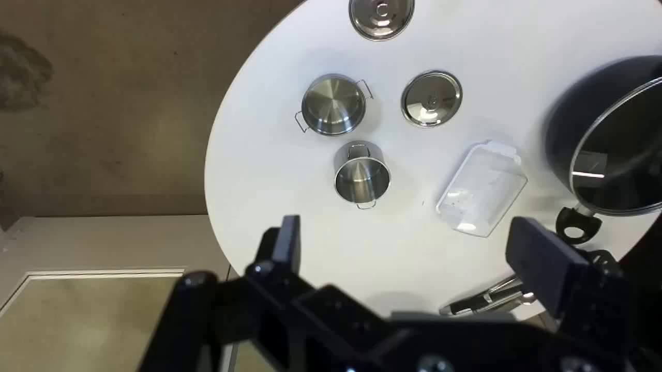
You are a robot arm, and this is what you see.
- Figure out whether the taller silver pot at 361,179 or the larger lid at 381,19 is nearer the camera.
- The larger lid
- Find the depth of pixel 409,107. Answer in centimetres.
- 62.8 centimetres
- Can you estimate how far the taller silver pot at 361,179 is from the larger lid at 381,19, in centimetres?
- 26.0 centimetres
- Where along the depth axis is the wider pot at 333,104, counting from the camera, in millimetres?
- 622 millimetres
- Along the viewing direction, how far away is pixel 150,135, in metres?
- 1.536 metres
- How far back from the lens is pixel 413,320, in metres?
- 0.097 metres
